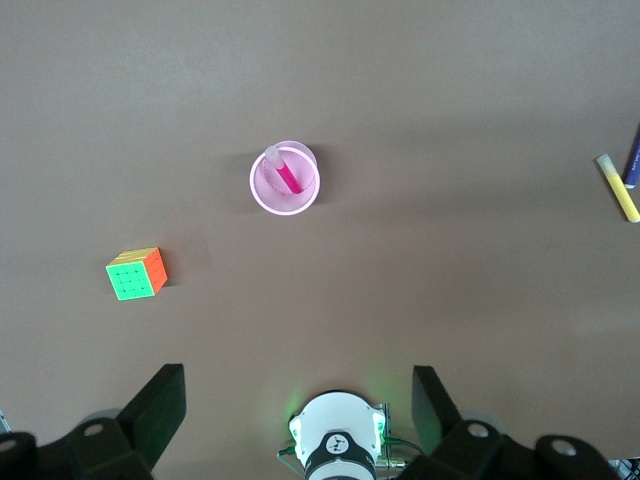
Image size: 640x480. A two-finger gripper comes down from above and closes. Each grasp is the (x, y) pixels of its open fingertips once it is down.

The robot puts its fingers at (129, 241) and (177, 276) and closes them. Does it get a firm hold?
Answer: No

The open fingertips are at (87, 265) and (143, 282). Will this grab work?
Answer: No

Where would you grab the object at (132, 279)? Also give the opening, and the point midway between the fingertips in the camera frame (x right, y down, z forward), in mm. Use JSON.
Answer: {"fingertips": [[113, 256], [163, 287]], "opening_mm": 90, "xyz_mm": [-294, 45, 618]}

